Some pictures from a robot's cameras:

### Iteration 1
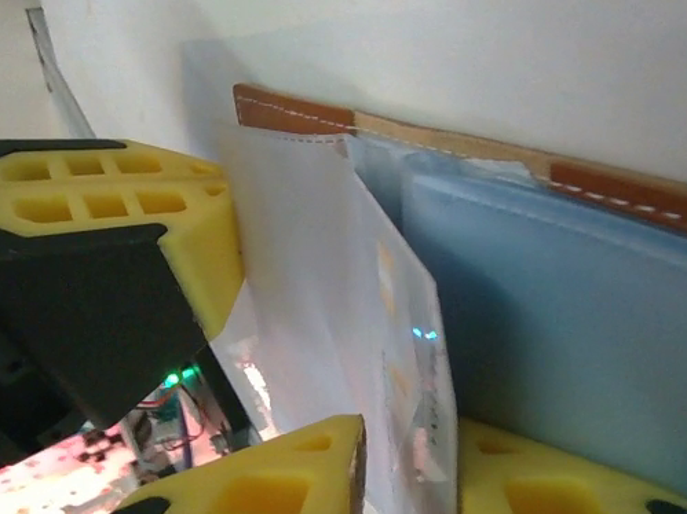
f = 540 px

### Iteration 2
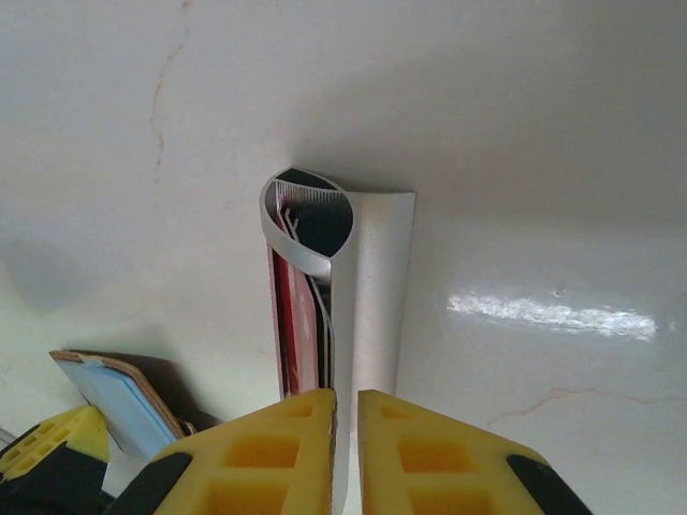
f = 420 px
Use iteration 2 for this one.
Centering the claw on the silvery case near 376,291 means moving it 9 mm to the right and 4 mm up.

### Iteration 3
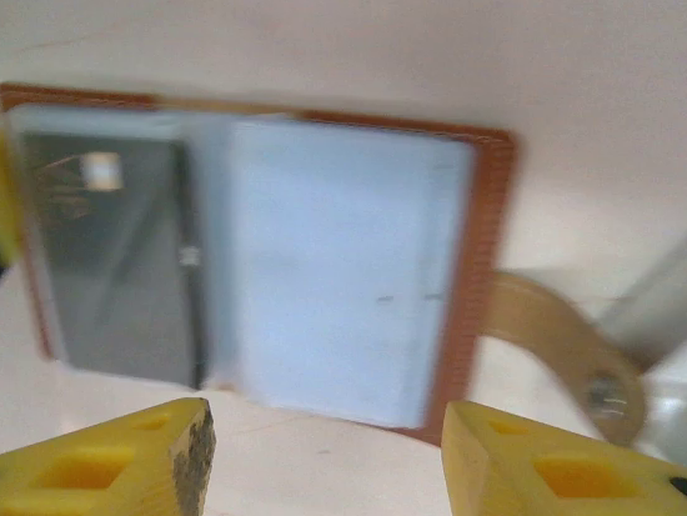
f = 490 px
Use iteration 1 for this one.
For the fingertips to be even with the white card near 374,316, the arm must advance 21 mm.
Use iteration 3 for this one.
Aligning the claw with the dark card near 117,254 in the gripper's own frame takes 67 mm to the left and 0 mm up.
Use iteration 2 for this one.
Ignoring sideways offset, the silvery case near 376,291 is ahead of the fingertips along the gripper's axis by 44 mm.
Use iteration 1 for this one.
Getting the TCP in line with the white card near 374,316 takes 6 mm to the left and 12 mm up.
